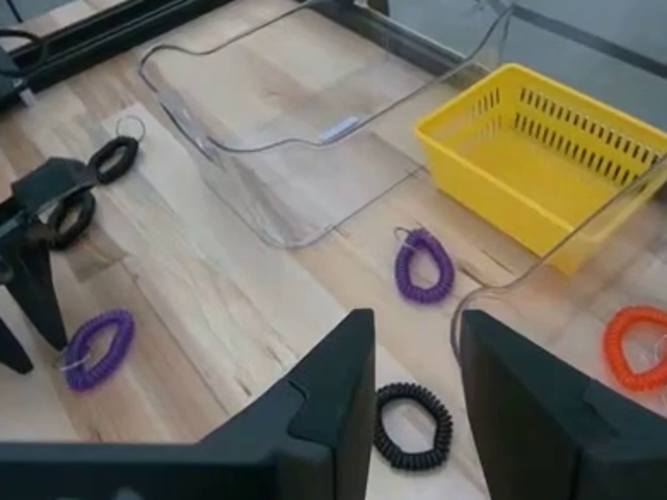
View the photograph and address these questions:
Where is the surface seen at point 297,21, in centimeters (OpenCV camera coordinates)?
(-4.0, -25.7, 62.0)

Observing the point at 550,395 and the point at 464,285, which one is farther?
the point at 464,285

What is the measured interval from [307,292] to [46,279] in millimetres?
169

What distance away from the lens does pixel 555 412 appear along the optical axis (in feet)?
0.214

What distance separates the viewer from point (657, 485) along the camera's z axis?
46 millimetres

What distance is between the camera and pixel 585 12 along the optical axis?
2092mm

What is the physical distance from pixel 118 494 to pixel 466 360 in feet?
0.236

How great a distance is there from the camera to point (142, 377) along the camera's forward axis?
36.1 cm

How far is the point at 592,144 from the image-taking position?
15.56 inches

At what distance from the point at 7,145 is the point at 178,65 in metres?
0.183

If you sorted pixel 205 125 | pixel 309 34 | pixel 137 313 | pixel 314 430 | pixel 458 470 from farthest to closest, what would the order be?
pixel 309 34
pixel 205 125
pixel 137 313
pixel 458 470
pixel 314 430

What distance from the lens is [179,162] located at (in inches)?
19.33

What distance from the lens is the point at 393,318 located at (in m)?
0.360

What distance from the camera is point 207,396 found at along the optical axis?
346mm

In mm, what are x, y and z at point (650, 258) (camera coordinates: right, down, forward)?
(212, 6, 358)

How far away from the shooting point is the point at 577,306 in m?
0.344

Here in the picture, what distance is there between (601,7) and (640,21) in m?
0.167

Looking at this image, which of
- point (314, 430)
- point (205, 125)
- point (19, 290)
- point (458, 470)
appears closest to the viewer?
point (314, 430)

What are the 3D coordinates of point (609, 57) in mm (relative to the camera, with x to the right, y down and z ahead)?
(987, -687, 1896)

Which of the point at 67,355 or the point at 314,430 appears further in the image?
the point at 67,355

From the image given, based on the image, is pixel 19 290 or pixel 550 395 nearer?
pixel 550 395

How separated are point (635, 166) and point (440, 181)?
0.137 metres

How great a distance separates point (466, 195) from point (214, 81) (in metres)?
0.309
